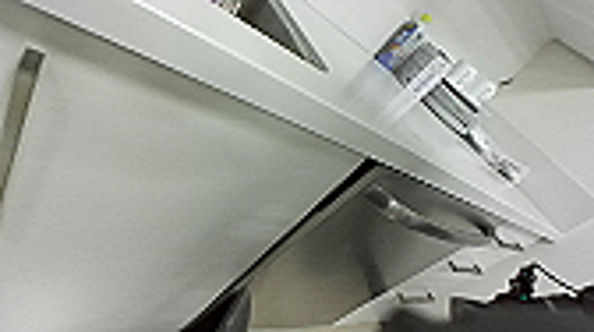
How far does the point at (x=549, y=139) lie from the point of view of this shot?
about 123.3 cm
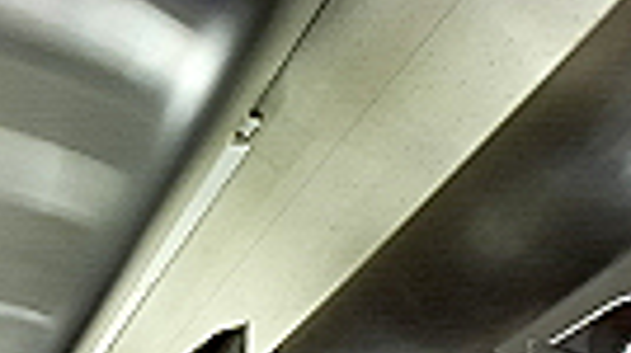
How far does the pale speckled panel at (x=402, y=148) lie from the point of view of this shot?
about 78.3 cm
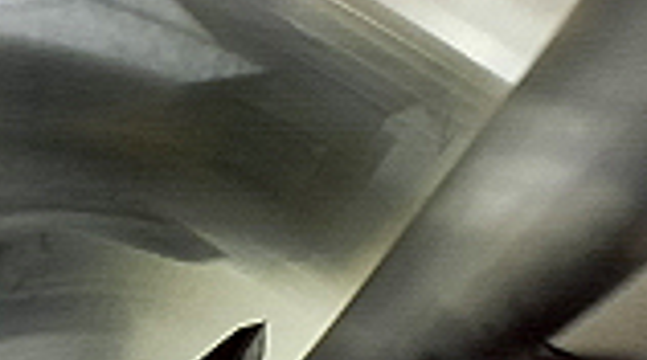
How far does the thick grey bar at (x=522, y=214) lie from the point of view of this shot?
about 9.2 cm
